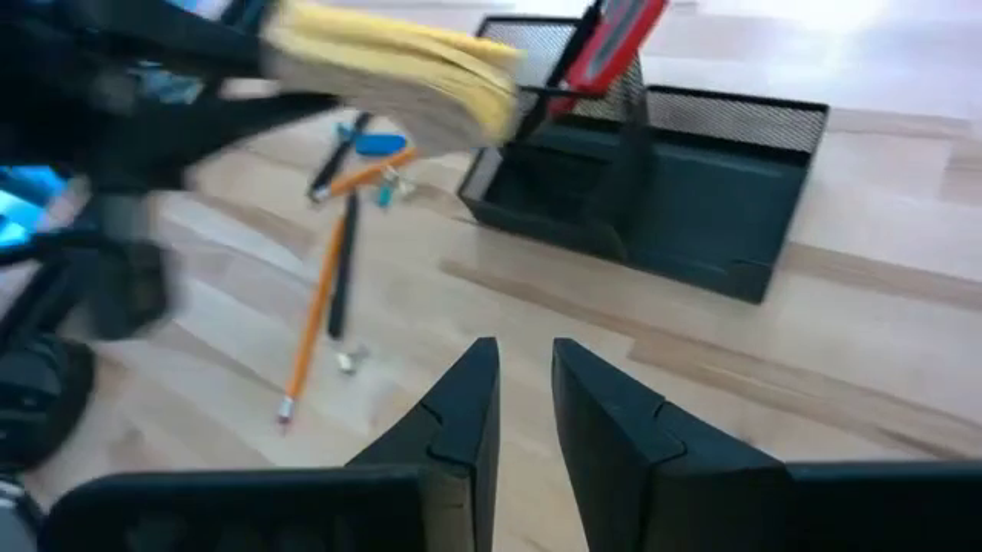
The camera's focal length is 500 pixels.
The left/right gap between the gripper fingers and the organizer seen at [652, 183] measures 103 millimetres right.
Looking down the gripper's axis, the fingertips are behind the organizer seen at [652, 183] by 251 millimetres.
